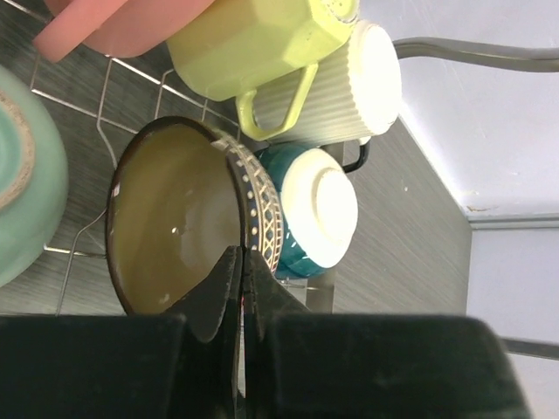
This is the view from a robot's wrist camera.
the depth at the surface at (468, 188) (centimetres)? About 87.3 centimeters.
the depth at the surface at (542, 40) (centimetres)? About 52.8 centimeters.
the depth at the surface at (20, 236) (centimetres)? About 14.4 centimeters.
the depth at the surface at (108, 107) (centimetres)? About 26.8 centimeters.
the depth at the surface at (71, 287) (centimetres)? About 23.9 centimeters.
